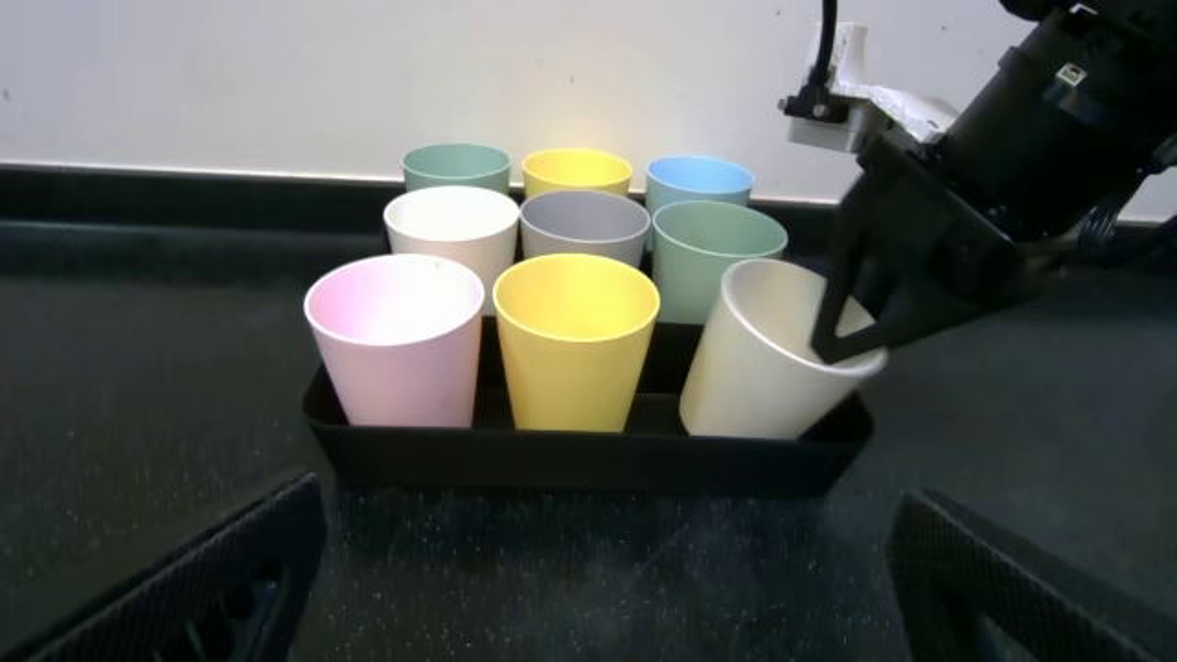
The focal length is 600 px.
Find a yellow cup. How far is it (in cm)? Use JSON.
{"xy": [574, 300], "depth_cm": 31.9}
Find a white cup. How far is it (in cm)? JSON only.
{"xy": [762, 388], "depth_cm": 27.1}
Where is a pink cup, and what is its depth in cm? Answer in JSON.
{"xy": [394, 306], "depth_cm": 29.4}
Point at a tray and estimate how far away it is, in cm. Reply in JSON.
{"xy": [648, 458], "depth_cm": 27.9}
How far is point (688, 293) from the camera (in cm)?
35.1
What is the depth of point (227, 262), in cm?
47.1
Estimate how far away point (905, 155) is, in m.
0.215
